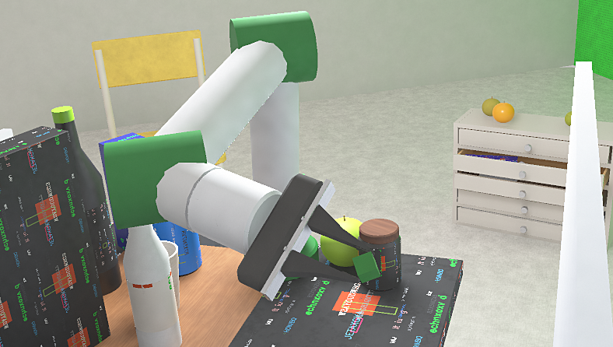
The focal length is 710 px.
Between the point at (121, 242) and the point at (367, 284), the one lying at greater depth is the point at (121, 242).
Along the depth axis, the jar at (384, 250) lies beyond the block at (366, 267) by 41.3 cm.
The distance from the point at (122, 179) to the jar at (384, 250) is 46.3 cm.
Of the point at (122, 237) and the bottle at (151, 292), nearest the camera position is the bottle at (151, 292).
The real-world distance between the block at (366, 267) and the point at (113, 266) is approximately 61.2 cm.
